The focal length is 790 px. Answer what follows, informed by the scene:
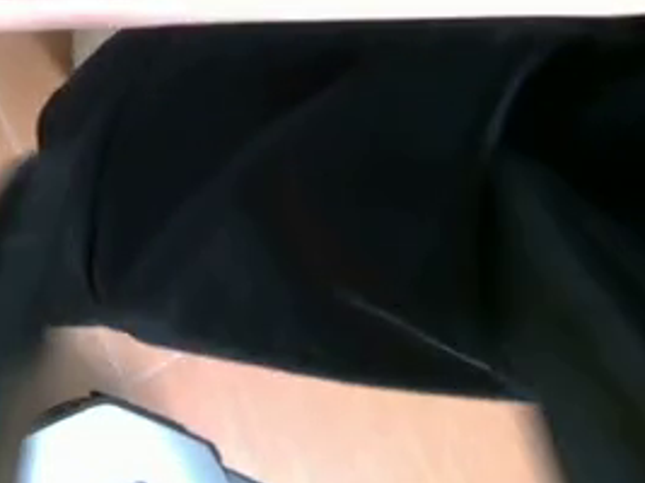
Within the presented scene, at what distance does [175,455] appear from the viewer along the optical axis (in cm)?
88.2

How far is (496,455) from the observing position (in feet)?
4.949

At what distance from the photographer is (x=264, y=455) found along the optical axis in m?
1.238

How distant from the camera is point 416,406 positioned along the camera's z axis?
4.643 feet

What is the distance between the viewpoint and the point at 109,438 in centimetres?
84.8

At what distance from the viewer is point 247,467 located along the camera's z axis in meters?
1.218

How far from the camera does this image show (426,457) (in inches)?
55.80

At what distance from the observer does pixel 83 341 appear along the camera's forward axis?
1.096 meters
